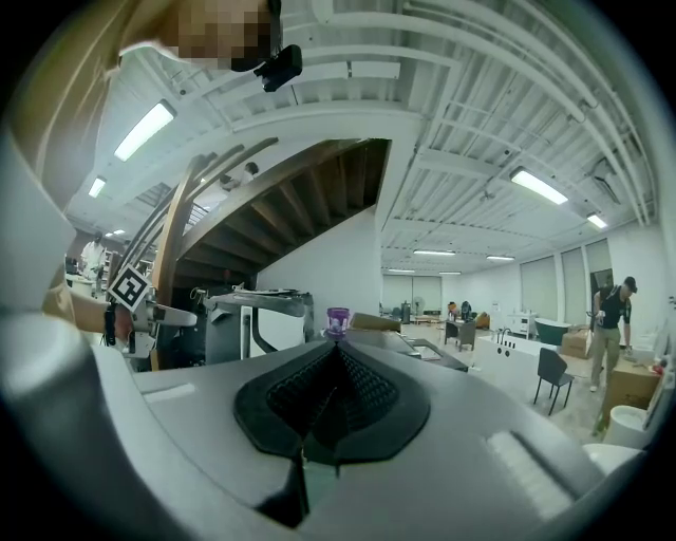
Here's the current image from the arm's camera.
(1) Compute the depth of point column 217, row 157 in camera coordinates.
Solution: 1.12 metres.
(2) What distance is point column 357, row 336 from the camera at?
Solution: 1.03 metres.
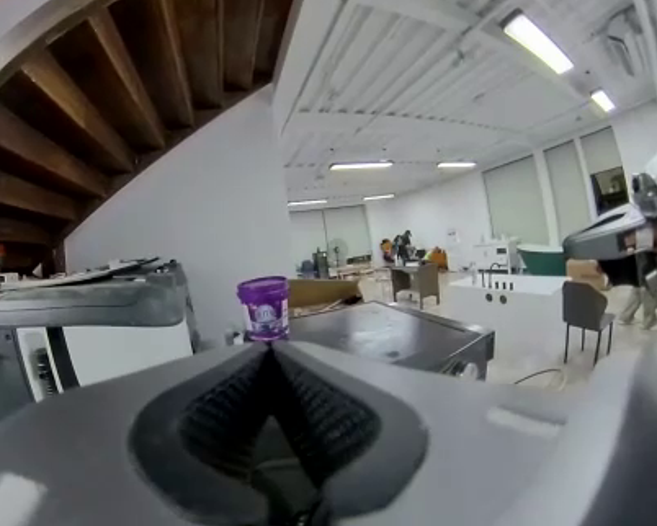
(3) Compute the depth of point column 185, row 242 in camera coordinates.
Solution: 1.49 metres.
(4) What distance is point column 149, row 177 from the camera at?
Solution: 1.32 metres.
